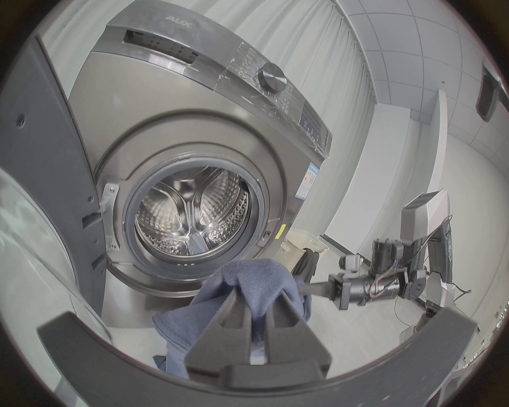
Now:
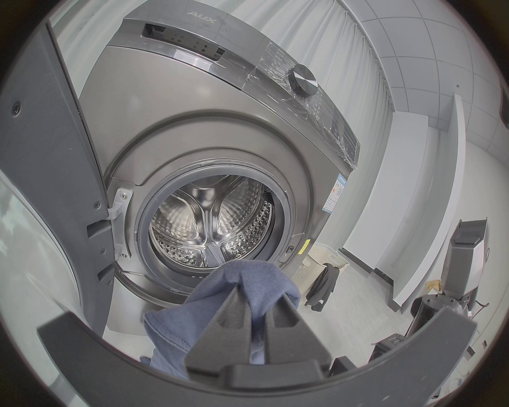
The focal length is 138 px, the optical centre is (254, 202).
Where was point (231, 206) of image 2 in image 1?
[213, 196]
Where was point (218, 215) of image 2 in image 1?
[199, 205]
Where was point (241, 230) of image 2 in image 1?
[223, 220]
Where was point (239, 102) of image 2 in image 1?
[212, 101]
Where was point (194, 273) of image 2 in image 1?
[179, 261]
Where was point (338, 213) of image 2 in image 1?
[318, 200]
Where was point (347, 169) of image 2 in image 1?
[319, 158]
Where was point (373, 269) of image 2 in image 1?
[355, 254]
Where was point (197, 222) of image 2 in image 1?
[180, 214]
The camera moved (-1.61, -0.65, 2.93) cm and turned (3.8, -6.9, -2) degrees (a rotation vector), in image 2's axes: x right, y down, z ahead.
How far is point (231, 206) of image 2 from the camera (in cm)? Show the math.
Same point in image 1: (213, 196)
Lens distortion: small
Corrected for the turn = (213, 196) rotated by (-3.8, 6.9, 2) degrees = (231, 204)
Disparity in y = 204 - 206 = -2 px, too small to triangulate
Depth by eye: about 56.9 cm
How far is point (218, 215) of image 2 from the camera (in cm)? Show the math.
Same point in image 1: (199, 205)
Lens distortion: small
Corrected for the turn = (199, 205) rotated by (-3.8, 6.9, 2) degrees = (217, 212)
Disparity in y = 212 - 215 = -3 px, too small to triangulate
Depth by eye: about 54.9 cm
